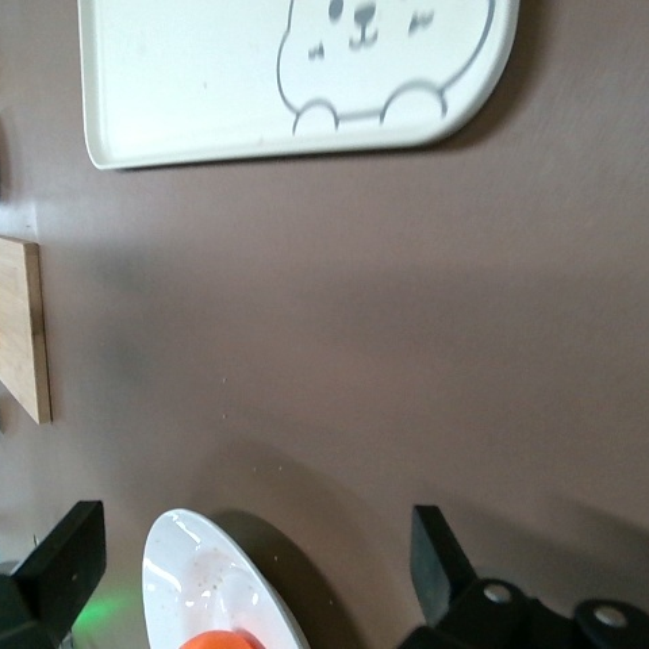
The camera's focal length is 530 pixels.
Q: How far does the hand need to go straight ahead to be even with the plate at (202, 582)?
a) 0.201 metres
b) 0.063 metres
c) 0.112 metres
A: a)
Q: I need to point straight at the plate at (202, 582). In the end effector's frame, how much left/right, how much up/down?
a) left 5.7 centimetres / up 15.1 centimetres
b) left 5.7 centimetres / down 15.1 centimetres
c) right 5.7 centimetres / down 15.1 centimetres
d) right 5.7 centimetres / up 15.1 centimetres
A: b)
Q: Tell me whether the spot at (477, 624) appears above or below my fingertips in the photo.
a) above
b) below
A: b)
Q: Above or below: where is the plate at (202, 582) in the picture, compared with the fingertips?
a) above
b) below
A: b)
